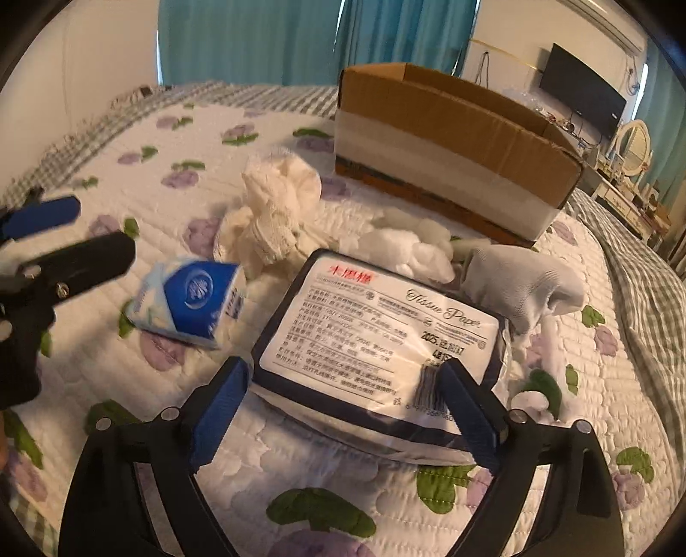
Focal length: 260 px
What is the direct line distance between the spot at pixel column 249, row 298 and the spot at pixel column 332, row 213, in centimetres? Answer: 10.2
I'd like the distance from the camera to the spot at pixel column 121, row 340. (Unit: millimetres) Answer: 133
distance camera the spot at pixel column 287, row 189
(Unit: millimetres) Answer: 169
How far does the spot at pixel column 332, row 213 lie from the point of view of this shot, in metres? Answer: 0.214
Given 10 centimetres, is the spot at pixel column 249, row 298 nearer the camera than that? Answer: No
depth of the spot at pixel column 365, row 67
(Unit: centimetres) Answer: 19.0
